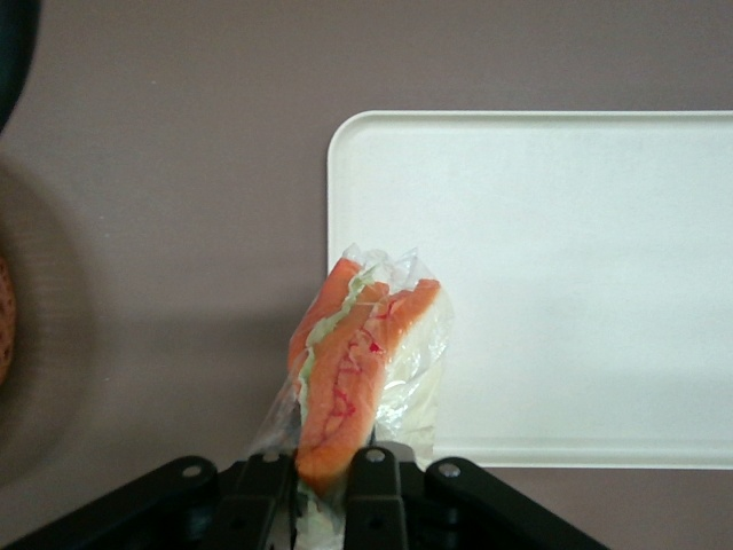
[request] What is the depth value of point <195, 21> in centimetres?
[reply] 32.8
[request] What is the direct line distance between point <426, 505> and point <442, 237> in centimetres?
[reply] 24.7
[request] When you look at this picture and think about how far things are from the camera, which would you say is nearer, point <622, 426> or point <281, 484>?
[reply] point <281, 484>
[request] Between point <644, 389> and point <622, 426>, what's the distance in centimetres?
[reply] 3.4
[request] Pick the nearer of point <442, 237> and point <426, 505>.
[reply] point <426, 505>
[request] In this photo, does point <91, 41> lie less than 79cm from the point the shot was taken from? Answer yes or no.
[reply] Yes
[request] Tell me the distance between the camera and point <644, 389>. Give it in centimetres.
[reply] 34.1
